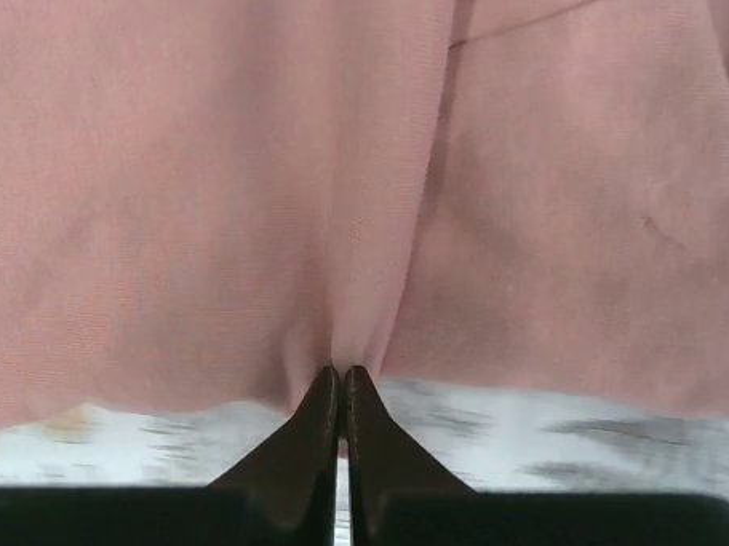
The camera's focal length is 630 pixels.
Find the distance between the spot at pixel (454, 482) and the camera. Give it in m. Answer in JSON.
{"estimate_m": 0.083}
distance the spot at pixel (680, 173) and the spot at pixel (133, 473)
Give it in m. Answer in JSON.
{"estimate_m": 0.159}
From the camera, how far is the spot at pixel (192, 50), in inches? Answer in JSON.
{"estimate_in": 5.0}
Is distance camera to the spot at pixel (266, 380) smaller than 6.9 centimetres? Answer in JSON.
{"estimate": false}
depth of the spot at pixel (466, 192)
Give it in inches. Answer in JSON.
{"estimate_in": 5.4}
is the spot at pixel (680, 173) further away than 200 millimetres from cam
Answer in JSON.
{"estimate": false}
